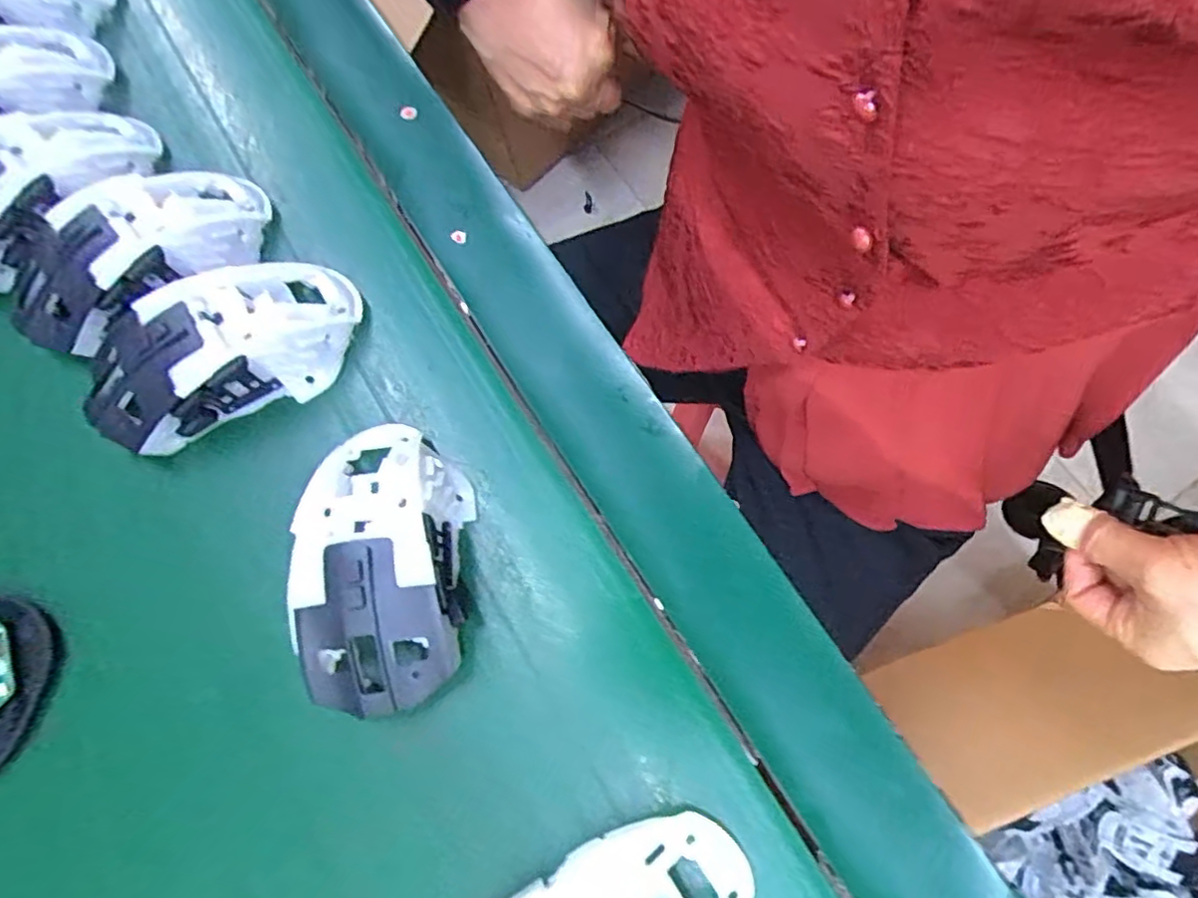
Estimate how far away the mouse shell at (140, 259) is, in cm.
28.6
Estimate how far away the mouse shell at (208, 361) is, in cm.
27.4
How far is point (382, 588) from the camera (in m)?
0.226
